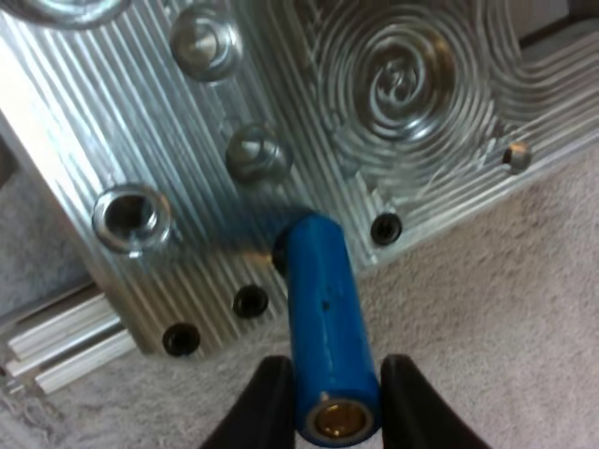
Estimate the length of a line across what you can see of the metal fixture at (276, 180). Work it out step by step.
Physical size ≈ 14.5 cm
Opposite edges: (38, 180), (531, 180)
Size in the image = 531 - 38 = 493 px
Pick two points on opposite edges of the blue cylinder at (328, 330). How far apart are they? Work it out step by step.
Physical size ≈ 1.5 cm
Opposite edges: (291, 333), (364, 328)
Size in the image = √((364 - 291)² + (333 - 328)²) = 73 px
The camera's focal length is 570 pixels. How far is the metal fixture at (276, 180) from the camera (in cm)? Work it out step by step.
Depth = focal length × physical size / size in the image = 570 × 14.5 / 493 = 16.8 cm
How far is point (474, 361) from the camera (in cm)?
27.4
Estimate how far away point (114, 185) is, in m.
0.144
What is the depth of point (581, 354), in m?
0.295
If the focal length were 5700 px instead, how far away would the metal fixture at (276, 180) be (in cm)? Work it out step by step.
Depth = focal length × physical size / size in the image = 5700 × 14.5 / 493 = 167.6 cm
